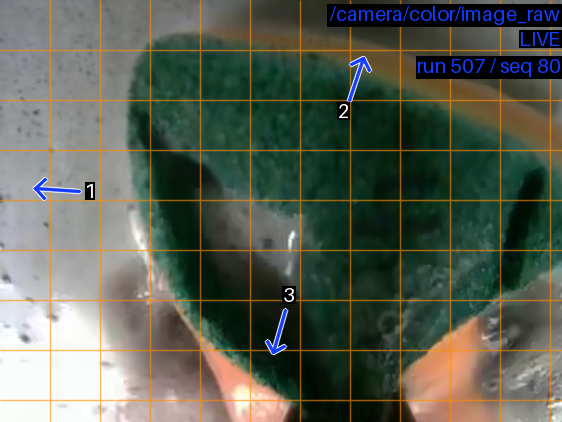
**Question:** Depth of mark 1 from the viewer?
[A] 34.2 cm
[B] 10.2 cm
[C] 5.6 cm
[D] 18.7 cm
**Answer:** [B] 10.2 cm

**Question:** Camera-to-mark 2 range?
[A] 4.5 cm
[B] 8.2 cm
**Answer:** [B] 8.2 cm

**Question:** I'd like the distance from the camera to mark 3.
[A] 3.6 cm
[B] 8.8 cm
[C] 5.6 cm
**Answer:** [B] 8.8 cm

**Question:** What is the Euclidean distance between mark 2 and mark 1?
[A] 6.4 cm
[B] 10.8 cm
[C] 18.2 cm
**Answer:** [A] 6.4 cm

